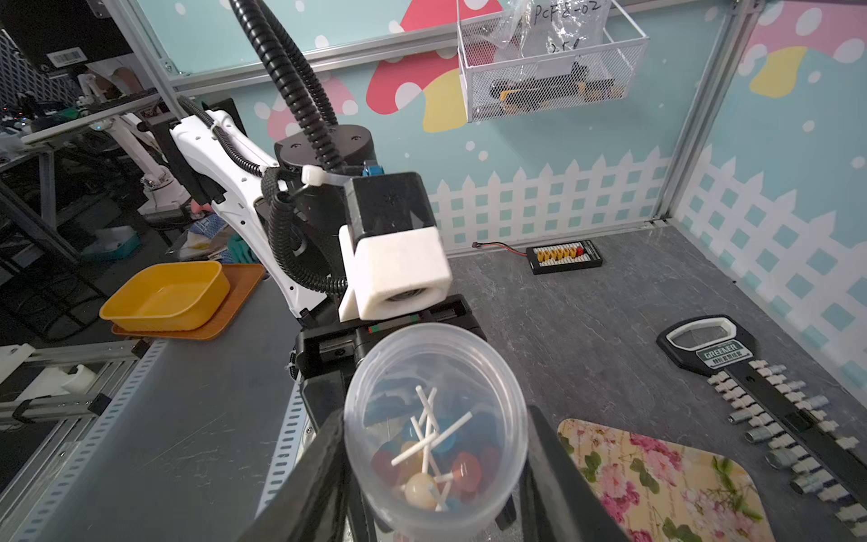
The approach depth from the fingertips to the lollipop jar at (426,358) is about 15 mm.
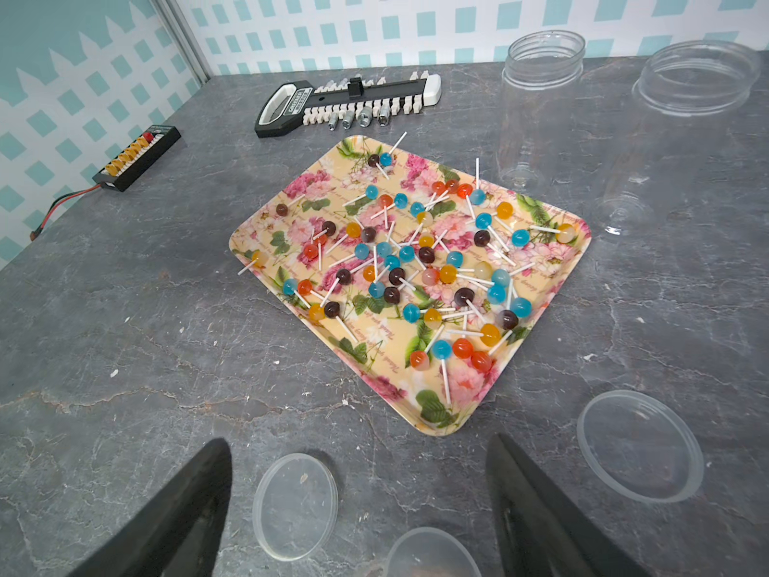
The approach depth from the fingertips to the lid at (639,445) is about 68 mm.
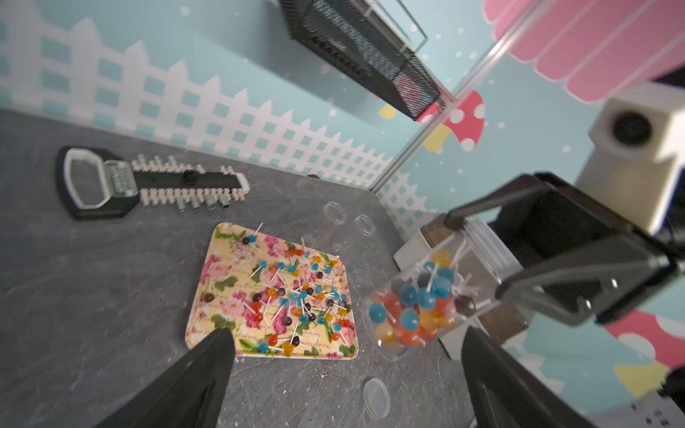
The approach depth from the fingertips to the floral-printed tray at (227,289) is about 229 mm.
